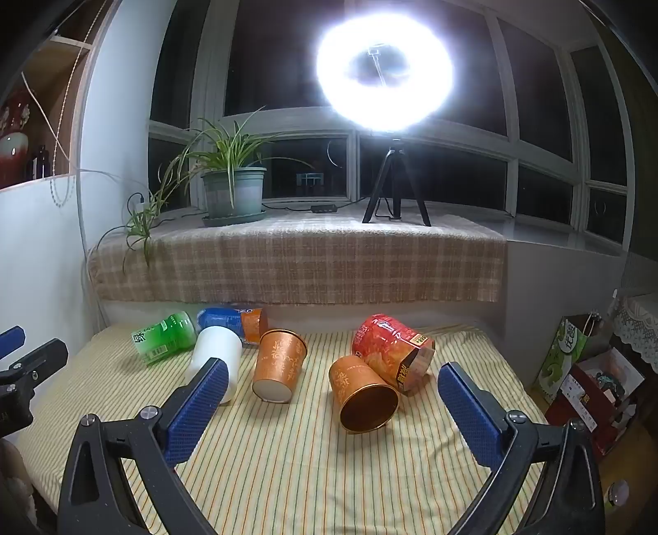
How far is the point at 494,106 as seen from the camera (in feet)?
3.072

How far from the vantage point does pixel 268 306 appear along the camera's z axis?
45.5cm

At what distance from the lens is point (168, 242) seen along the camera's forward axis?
40.9 centimetres

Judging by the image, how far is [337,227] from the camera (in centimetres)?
42.3

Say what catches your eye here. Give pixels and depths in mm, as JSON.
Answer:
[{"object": "red cup", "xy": [393, 356], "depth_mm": 309}]

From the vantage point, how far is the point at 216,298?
0.448 meters

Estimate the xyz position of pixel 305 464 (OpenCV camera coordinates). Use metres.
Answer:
(-0.028, 0.194, 0.223)

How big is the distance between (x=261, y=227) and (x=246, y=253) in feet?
0.181

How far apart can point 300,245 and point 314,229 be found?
3.7 centimetres

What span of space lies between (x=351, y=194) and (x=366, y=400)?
1.005 metres

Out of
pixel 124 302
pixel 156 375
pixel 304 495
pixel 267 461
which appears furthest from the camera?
pixel 124 302

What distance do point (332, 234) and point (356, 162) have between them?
32.17 inches

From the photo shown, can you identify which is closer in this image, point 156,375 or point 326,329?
point 156,375

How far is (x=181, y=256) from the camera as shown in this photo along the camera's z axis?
41.8 centimetres

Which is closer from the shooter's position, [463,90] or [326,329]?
[326,329]

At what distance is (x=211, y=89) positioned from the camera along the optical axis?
865mm

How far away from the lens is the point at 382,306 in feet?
1.502

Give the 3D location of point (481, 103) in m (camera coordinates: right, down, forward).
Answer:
(0.833, -1.007, 0.941)
